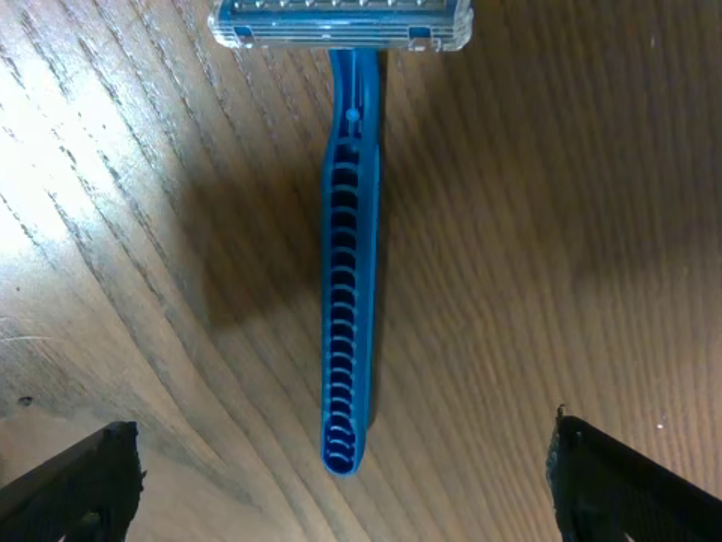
Question: Order the point at (603, 450) and the point at (614, 29) by distance to the camera: which is closest?
Answer: Going with the point at (603, 450).

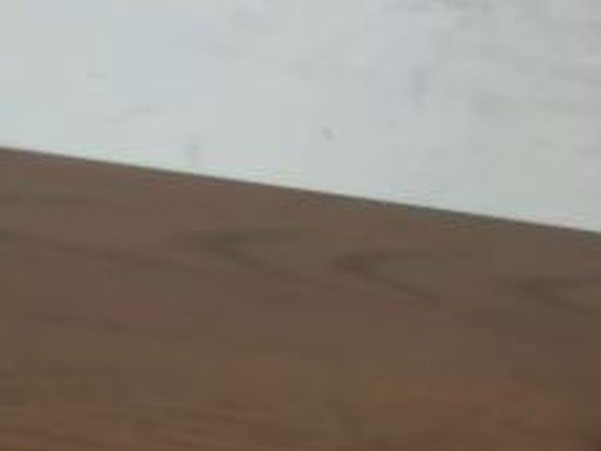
Question: Order the point at (266, 446) and the point at (213, 213) by distance to the camera: which is closest?
Answer: Going with the point at (266, 446).

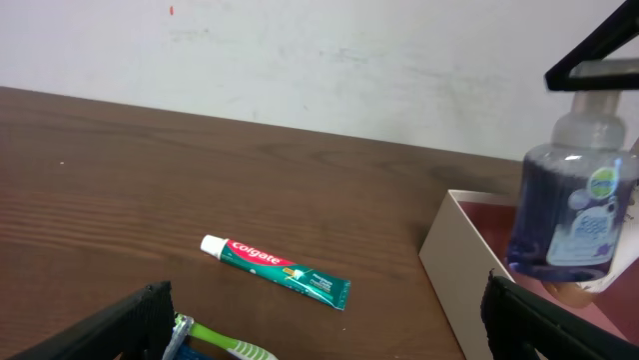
Question: Order the point at (235, 22) and the point at (39, 197) by distance to the camera: which is closest?
Answer: Going with the point at (39, 197).

